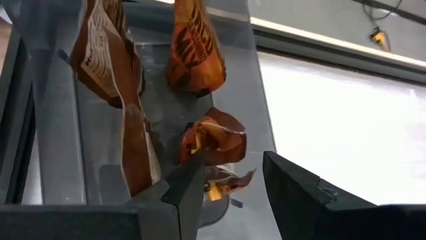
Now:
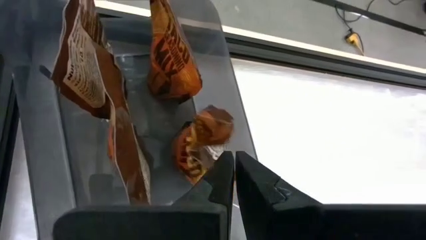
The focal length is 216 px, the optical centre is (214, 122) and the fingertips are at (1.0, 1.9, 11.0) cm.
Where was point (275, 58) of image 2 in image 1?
[302, 53]
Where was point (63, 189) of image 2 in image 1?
[74, 177]
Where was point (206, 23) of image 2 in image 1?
[232, 14]
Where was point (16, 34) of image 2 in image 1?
[39, 16]
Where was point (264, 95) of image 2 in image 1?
[289, 92]
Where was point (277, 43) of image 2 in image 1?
[306, 37]
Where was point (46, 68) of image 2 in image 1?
[64, 52]
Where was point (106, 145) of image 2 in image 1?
[119, 136]
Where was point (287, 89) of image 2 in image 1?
[313, 86]
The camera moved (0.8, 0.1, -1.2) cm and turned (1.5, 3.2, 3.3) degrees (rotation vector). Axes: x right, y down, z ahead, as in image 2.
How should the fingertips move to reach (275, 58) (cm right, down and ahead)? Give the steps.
In image 1: (302, 53)
Lens distortion: small
Without the rotation = (302, 53) rotated by (-1.5, -3.2, -3.3) degrees = (284, 56)
Parallax in x = 284 − 275 = 9 px, too small to triangulate
Estimated depth ≈ 27.6 cm
Right of the camera = (x − centre x) × depth ÷ focal length = (275 − 214) × 27.6 ÷ 216 = 7.8 cm
Down from the camera = (y − centre y) × depth ÷ focal length = (58 − 122) × 27.6 ÷ 216 = -8.2 cm
Offset = (right, down, depth) − fingertips = (7.8, -8.2, 27.6) − (1.0, 1.9, 11.0) = (6.8, -10.1, 16.6) cm
Would closing now pinch that exact spot? no
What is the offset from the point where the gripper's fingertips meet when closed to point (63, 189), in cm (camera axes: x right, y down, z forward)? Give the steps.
In image 1: (74, 177)
Lens distortion: small
Without the rotation = (74, 177) rotated by (-1.5, -3.2, -3.3) degrees = (59, 194)
Parallax in y = 194 − 189 = 5 px, too small to triangulate
Estimated depth ≈ 18.1 cm
Right of the camera ≈ -12.8 cm
Down from the camera ≈ 5.7 cm
Offset = (right, down, depth) − fingertips = (-12.8, 5.7, 18.1) − (1.0, 1.9, 11.0) = (-13.8, 3.8, 7.1) cm
Would closing now pinch that exact spot? no
